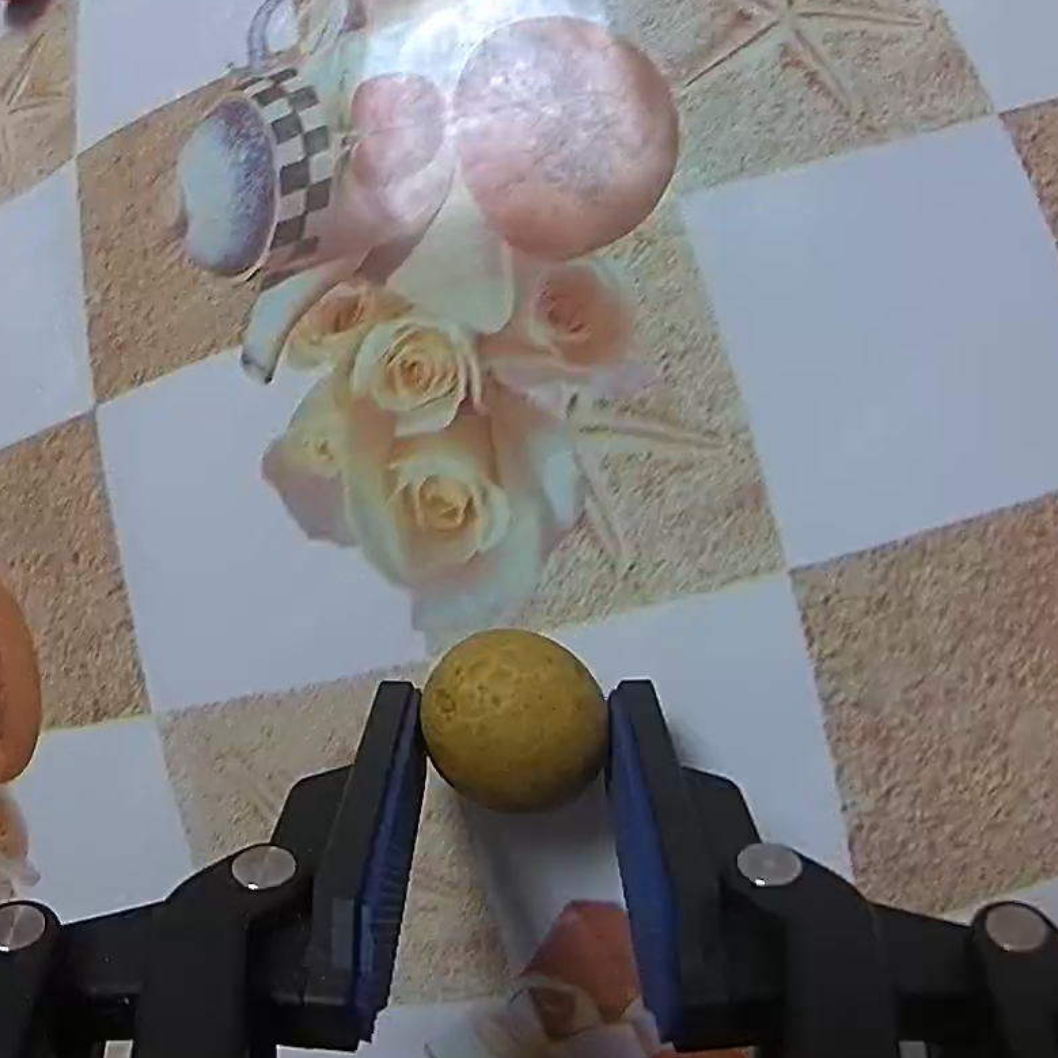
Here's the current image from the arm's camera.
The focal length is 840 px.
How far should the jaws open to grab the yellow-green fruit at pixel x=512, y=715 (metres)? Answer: Just about 0.025 m.
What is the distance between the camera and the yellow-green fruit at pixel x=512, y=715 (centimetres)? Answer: Roughly 10.3 cm.
